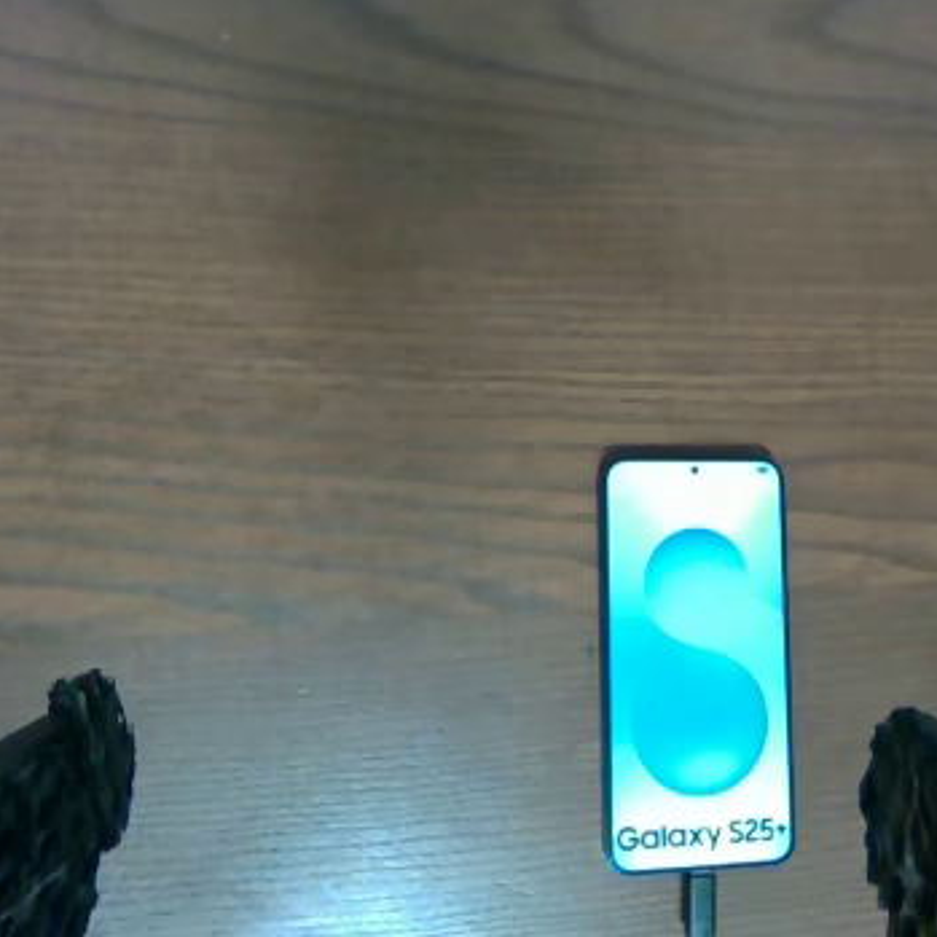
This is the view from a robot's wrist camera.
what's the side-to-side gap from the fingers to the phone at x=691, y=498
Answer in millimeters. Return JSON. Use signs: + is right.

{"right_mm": 76}

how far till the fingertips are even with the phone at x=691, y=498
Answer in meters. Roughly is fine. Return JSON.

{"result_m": 0.23}

